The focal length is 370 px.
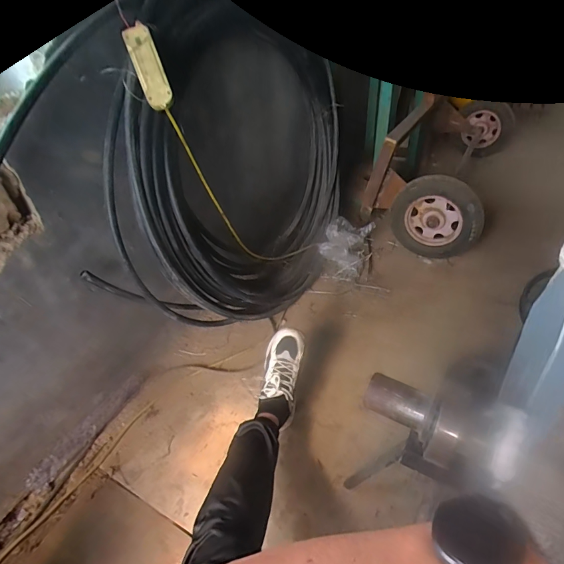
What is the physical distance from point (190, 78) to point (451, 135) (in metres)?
1.599

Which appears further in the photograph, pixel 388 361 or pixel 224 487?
pixel 388 361

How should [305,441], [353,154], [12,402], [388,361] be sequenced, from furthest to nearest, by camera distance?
[353,154] > [388,361] > [305,441] > [12,402]

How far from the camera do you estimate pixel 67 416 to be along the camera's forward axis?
90.0 centimetres

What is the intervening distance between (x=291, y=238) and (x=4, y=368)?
3.202 ft

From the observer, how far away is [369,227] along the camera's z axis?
4.797ft

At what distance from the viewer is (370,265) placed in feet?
4.727

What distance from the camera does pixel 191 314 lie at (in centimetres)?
119.8

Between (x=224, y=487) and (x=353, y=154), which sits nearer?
(x=224, y=487)

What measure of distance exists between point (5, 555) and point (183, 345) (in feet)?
2.001

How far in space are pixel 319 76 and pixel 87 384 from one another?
124.3cm

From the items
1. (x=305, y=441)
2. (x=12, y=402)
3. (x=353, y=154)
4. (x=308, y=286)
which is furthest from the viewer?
(x=353, y=154)

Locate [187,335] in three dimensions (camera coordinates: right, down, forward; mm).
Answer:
(-302, 172, 1192)

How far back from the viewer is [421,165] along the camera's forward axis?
6.914 feet

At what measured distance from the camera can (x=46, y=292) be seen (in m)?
0.769

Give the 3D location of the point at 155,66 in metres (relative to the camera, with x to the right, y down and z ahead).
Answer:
(-0.258, -0.441, 0.760)

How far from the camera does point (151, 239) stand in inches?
34.23

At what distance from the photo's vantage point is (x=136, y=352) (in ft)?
3.475

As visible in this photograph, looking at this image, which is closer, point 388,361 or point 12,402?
point 12,402

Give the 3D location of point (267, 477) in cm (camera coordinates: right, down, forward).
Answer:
(-2.9, 38.3, 72.6)

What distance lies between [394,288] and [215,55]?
37.28 inches

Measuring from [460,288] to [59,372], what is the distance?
4.055 ft

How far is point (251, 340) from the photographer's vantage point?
120.8 centimetres
